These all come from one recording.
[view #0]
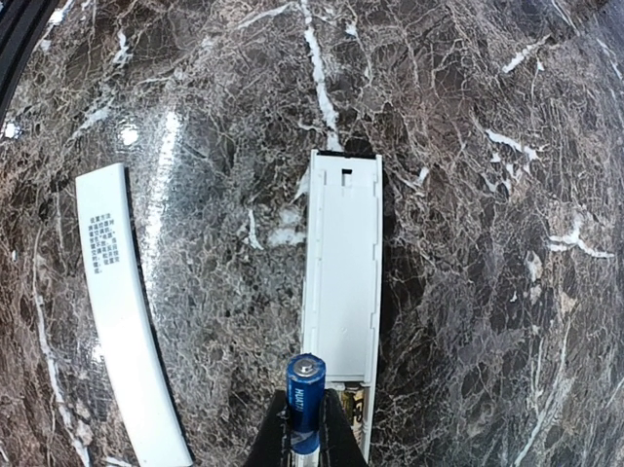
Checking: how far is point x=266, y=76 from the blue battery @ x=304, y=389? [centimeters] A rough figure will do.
Roughly 15 centimeters.
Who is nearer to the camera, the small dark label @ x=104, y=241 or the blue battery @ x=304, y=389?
Should be the blue battery.
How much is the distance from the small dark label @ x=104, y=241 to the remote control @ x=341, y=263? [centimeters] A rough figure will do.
My estimate is 11 centimeters.
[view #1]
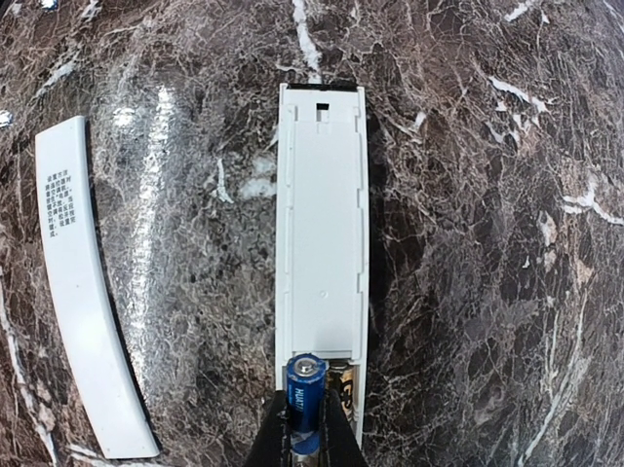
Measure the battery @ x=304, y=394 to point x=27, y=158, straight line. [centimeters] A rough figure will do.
16 centimeters
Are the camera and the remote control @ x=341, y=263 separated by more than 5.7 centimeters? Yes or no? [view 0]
yes
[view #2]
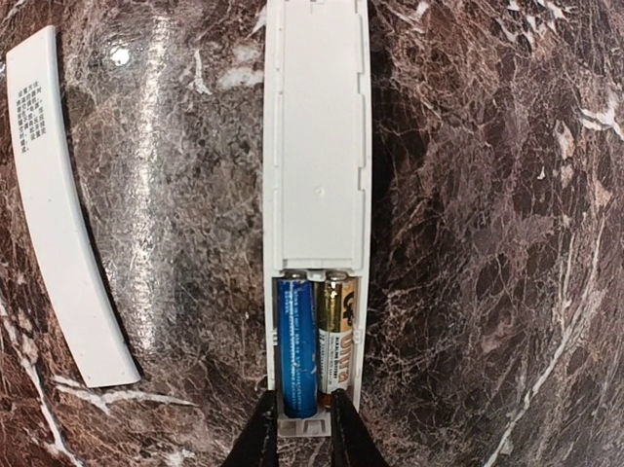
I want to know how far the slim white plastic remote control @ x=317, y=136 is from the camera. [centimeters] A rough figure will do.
Around 8 centimeters.
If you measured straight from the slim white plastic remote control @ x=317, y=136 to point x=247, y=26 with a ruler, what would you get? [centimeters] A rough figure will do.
6 centimeters
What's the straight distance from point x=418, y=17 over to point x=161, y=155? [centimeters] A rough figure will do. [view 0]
Approximately 17 centimeters.
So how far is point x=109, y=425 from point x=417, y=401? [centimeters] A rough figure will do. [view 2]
roughly 14 centimeters
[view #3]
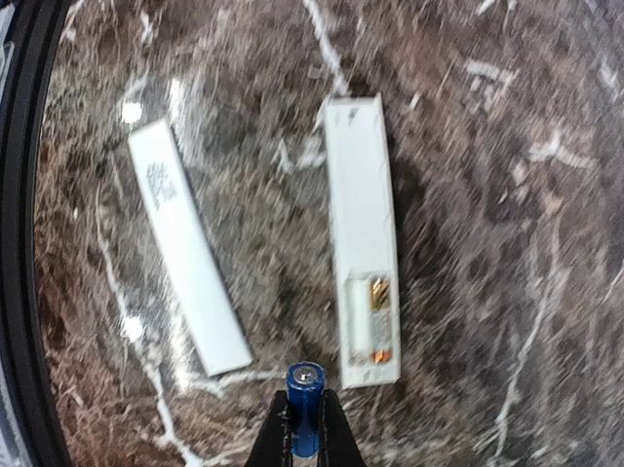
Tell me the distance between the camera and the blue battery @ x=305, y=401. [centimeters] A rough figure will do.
Somewhere near 8 centimeters.
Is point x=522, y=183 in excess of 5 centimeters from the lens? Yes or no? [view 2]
yes
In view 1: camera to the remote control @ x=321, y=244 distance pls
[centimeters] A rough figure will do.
Roughly 10 centimeters.
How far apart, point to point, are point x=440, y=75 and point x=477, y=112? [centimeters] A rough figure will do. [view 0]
Best guess: 3 centimeters.
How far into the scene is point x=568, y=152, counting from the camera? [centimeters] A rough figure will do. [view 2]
Roughly 11 centimeters.
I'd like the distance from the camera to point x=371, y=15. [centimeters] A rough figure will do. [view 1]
Estimated at 13 centimeters.
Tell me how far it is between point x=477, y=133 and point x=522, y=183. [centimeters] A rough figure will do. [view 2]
That's roughly 3 centimeters.
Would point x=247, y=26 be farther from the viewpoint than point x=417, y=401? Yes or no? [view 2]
no
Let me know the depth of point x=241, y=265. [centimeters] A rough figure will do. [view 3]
18 centimeters.
